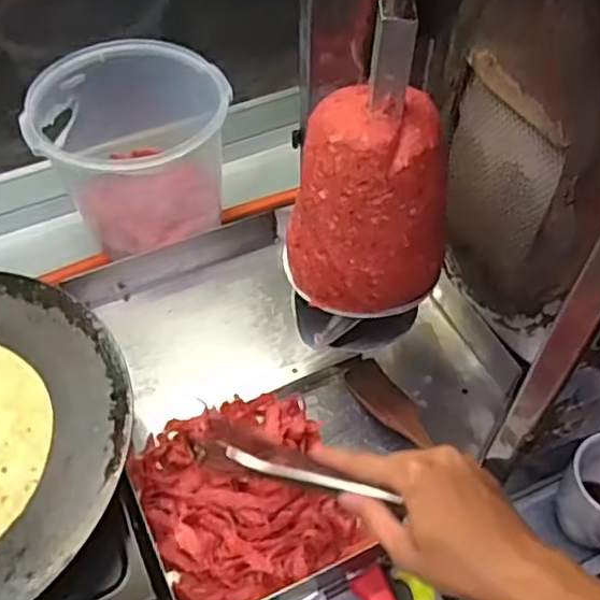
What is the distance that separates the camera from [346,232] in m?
0.49

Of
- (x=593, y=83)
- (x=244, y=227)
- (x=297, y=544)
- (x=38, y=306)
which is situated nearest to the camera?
(x=593, y=83)

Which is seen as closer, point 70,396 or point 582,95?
point 582,95

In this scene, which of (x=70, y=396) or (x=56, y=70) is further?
(x=56, y=70)

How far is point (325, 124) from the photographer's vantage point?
46.3cm

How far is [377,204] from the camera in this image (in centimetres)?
46.6

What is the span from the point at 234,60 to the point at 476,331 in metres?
0.46

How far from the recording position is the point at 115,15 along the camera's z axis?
0.84 metres

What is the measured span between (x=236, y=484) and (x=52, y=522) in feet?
0.50

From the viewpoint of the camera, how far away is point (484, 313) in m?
0.66

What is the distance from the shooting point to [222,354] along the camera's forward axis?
0.70m

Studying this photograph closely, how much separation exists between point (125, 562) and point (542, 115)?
0.46 metres

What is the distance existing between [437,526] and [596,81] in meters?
0.30

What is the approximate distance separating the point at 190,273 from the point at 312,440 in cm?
27.1

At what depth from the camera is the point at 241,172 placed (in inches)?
35.22

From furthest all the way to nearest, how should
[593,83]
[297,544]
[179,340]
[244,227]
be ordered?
[244,227], [179,340], [297,544], [593,83]

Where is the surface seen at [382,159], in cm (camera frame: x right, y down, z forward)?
(5.6, -9.5, 45.0)

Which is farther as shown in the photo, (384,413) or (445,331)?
(445,331)

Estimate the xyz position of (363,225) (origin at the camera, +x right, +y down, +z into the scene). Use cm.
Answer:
(4.6, -5.4, 48.0)

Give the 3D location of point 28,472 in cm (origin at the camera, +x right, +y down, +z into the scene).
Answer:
(-20.9, 13.3, 51.3)

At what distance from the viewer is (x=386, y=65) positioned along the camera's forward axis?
434 mm

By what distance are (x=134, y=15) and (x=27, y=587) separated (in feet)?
2.20

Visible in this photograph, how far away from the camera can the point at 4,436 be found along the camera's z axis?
1.749 ft
